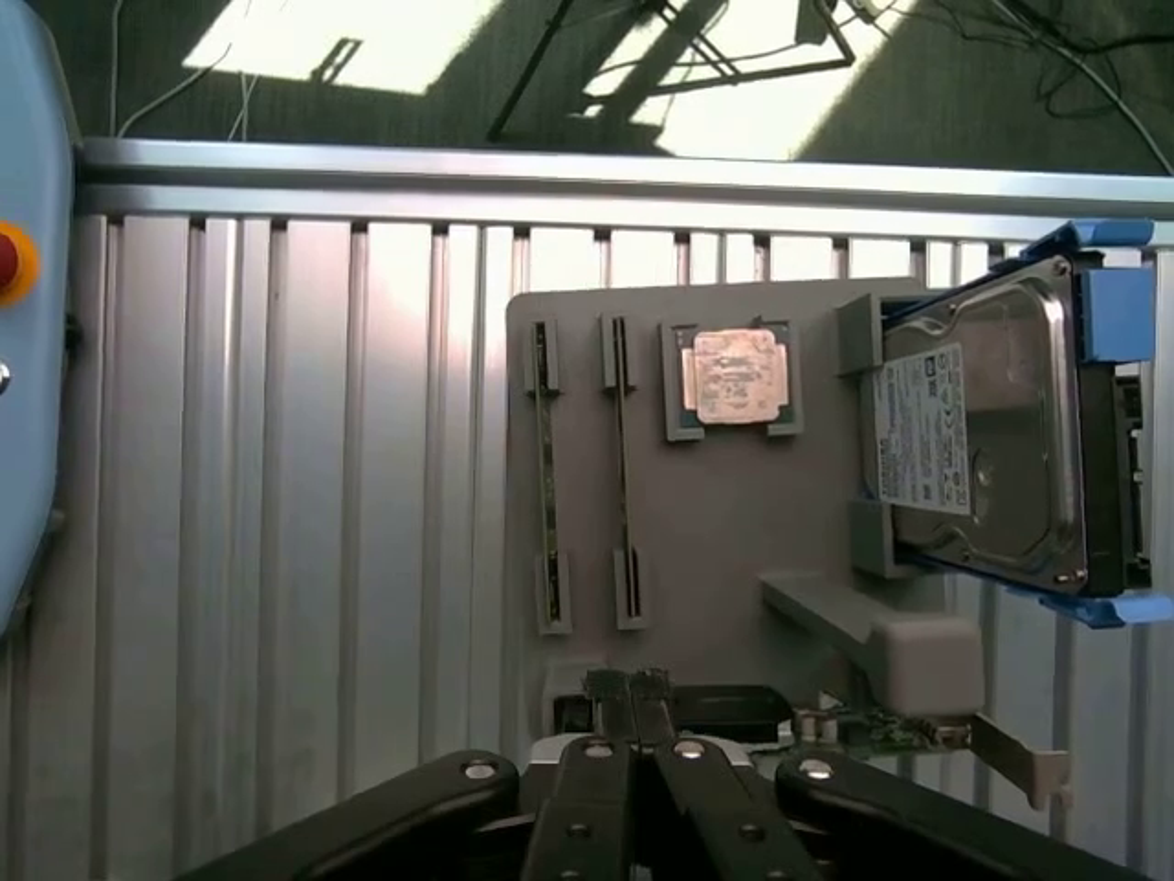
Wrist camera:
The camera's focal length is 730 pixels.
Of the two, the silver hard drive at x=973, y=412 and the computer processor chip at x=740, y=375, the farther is the computer processor chip.
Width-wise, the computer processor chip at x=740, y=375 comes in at 4.7 cm.
